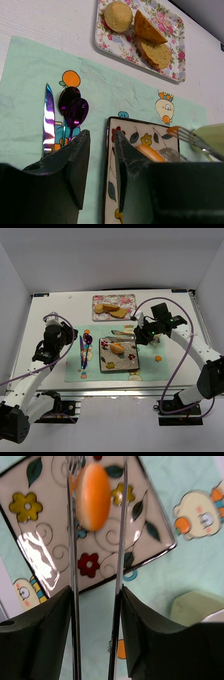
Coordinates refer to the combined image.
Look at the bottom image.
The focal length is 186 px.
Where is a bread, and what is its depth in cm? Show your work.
Location: (93, 495)
Opposite edges: (93, 462), (93, 530)
Apparent size = 530 - 462 = 68 px
Actual size ≈ 8.3 cm
Distance from the camera = focal length * actual size / apparent size = 186 * 8.3 / 68 = 22.7 cm
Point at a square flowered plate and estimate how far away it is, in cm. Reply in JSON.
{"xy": [47, 547], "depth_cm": 28.5}
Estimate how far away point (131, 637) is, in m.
0.09
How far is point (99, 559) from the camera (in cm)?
28.0
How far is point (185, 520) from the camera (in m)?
0.27
